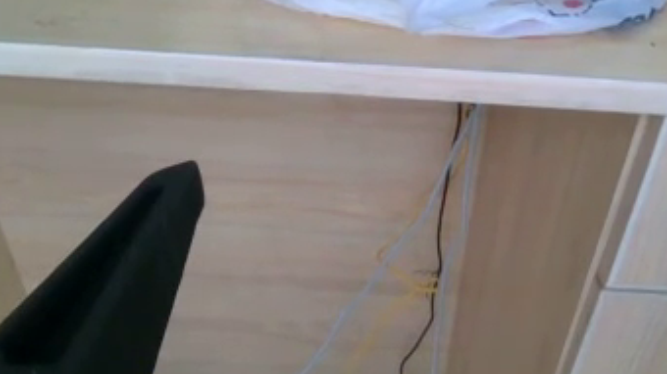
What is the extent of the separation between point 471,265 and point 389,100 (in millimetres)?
261

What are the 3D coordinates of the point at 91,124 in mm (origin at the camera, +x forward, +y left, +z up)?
(928, 331, 84)

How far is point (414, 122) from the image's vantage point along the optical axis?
86.1 cm

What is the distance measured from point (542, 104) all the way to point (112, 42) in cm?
23.4

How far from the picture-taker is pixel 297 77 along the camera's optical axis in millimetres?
346

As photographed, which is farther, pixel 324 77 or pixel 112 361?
pixel 324 77

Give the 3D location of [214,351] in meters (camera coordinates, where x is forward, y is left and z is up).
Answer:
(1.204, 0.217, -0.307)

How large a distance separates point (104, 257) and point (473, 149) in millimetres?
782

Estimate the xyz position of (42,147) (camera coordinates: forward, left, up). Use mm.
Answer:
(960, 410, 53)

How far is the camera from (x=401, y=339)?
3.665ft

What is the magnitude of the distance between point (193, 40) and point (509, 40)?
17.7 centimetres

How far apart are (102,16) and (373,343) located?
2.804 feet

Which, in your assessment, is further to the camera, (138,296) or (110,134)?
(110,134)

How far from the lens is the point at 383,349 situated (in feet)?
3.731

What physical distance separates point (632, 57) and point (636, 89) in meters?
0.032

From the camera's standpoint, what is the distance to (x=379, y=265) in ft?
3.350

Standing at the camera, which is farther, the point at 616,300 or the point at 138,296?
the point at 616,300

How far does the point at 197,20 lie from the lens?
1.269ft

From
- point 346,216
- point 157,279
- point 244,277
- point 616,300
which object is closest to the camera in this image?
point 157,279

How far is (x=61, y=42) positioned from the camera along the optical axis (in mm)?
362

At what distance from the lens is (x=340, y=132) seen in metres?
0.885

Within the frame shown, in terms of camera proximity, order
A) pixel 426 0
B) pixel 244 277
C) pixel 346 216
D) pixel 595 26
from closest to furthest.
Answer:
pixel 426 0
pixel 595 26
pixel 346 216
pixel 244 277

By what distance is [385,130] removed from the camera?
0.876m
